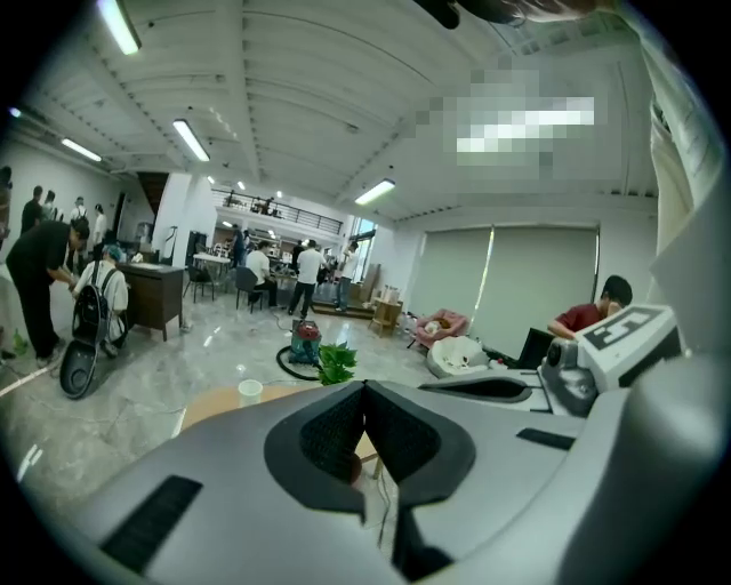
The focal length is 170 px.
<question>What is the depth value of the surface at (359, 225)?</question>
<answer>5.70m</answer>
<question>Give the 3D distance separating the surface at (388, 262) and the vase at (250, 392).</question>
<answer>4.78m</answer>
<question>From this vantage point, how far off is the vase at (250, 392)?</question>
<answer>0.49m</answer>
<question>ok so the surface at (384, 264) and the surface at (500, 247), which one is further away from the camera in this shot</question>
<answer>The surface at (384, 264)</answer>
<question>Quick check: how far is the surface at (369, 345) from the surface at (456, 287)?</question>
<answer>2.08m</answer>
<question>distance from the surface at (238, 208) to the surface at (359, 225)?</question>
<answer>4.02m</answer>
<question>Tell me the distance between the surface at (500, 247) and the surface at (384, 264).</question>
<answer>3.16m</answer>
